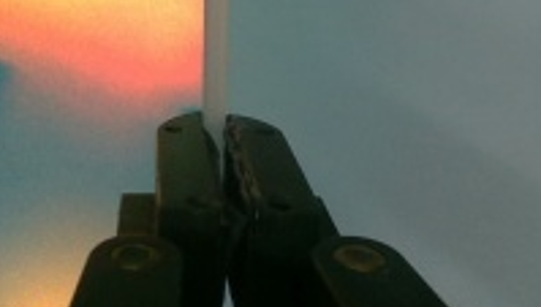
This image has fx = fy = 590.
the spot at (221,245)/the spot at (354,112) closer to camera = spot at (221,245)
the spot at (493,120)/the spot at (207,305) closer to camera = spot at (207,305)
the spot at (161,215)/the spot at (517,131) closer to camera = spot at (161,215)
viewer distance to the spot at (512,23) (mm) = 189
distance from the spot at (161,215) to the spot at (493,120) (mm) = 137
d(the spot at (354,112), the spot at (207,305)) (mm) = 122
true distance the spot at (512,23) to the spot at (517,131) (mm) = 33
